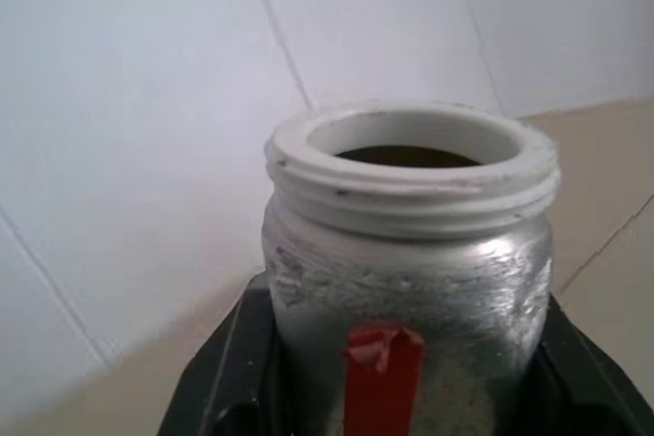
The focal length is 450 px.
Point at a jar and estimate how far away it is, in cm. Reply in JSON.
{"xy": [385, 231], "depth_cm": 5.3}
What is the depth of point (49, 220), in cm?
47.4
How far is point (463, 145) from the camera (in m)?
0.068
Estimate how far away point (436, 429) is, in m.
0.063
